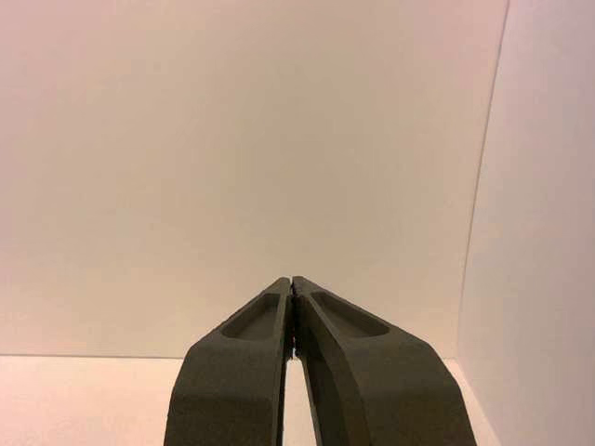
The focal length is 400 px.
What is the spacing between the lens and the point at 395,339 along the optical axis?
87mm

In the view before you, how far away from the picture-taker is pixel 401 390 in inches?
2.83

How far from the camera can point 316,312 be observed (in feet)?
0.34

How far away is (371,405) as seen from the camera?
7.0cm

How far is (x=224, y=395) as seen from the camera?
0.228 ft

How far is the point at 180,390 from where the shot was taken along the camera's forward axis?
0.07m

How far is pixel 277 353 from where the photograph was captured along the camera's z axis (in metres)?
0.08

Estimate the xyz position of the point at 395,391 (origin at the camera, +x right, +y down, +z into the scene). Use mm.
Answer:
(17, 30, 72)

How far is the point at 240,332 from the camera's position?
0.302 feet

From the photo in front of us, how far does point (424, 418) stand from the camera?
71 mm

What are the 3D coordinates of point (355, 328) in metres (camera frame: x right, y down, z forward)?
(0.014, 0.025, 0.095)

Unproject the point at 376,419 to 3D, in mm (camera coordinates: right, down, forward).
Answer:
(14, 34, 70)
